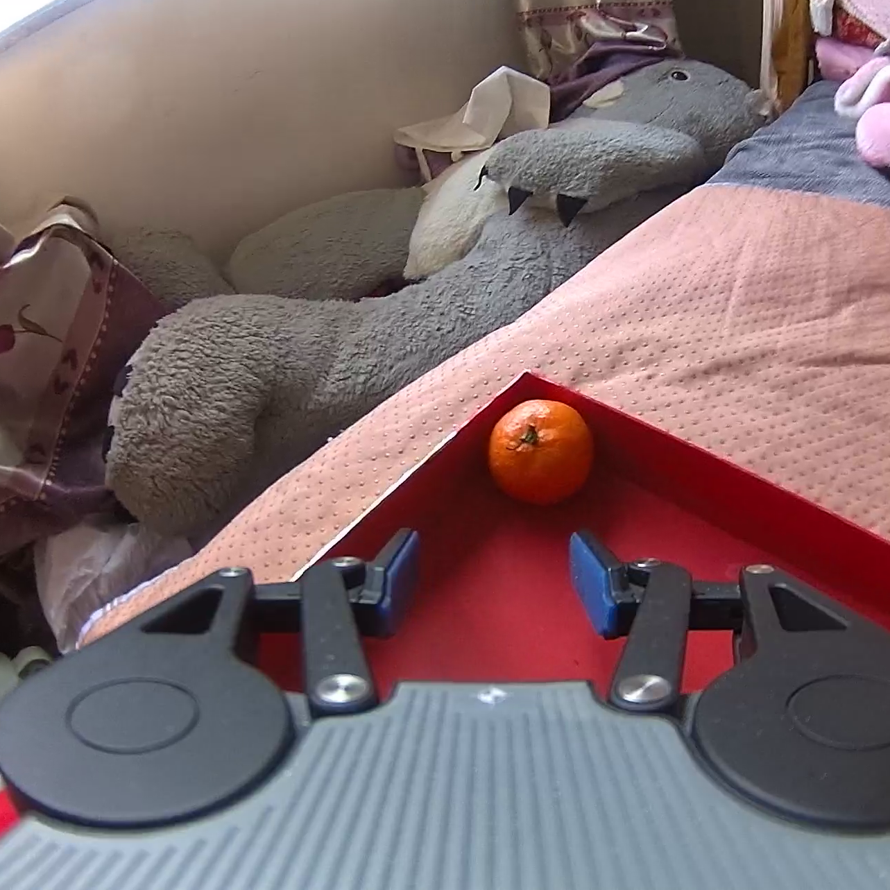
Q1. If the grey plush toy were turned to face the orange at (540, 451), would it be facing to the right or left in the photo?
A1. Right.

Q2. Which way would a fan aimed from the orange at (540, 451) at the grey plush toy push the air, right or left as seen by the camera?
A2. Left.

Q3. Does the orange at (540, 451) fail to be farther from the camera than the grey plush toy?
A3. Yes.

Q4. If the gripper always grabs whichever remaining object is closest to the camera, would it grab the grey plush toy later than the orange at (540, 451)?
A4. Yes.

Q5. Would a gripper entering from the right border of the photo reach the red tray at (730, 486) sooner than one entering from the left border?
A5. Yes.

